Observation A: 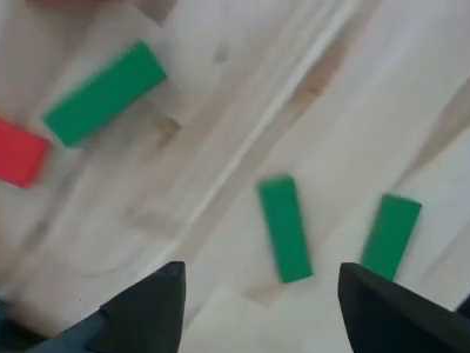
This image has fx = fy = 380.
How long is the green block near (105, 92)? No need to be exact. I'd guess 75 millimeters.
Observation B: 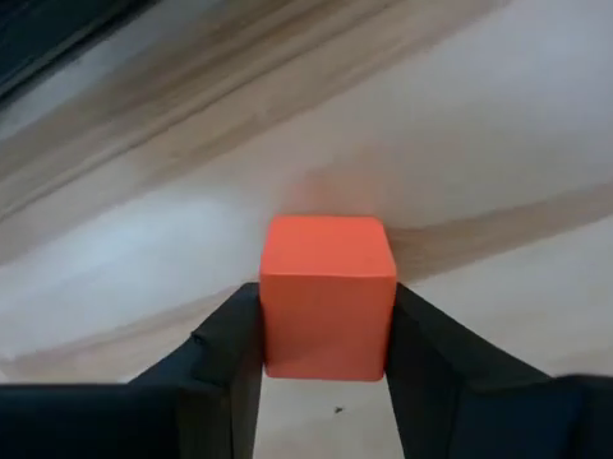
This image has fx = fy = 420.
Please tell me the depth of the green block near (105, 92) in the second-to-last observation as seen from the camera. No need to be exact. 222 millimeters, roughly.
